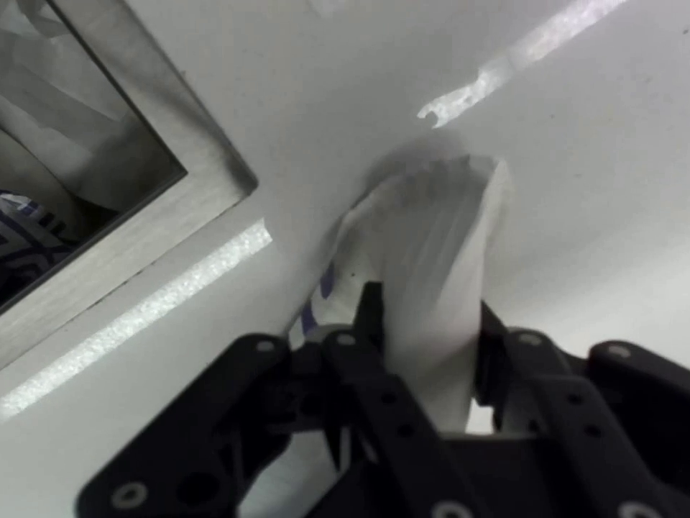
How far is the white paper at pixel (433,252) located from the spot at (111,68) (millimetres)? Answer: 112 millimetres.
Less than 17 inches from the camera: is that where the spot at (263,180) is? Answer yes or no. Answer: Yes.
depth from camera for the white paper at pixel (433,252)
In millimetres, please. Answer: 152 millimetres.
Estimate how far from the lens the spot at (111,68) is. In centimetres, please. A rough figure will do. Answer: 16 centimetres.
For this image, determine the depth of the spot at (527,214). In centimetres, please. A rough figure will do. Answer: 18 centimetres.
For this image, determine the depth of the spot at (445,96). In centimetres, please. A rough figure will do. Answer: 16 centimetres.
